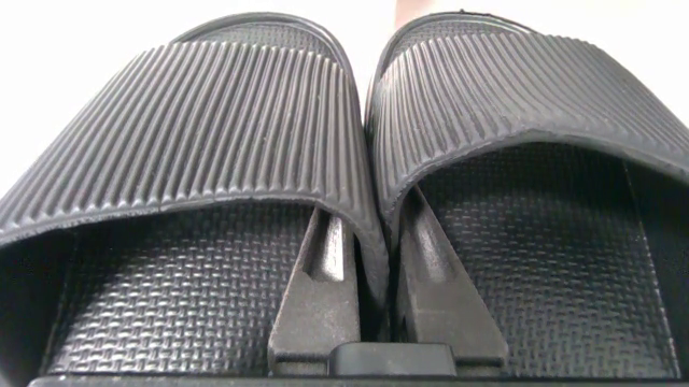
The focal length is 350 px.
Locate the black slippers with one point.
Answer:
(238, 118)

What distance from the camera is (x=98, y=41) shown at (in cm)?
32.4
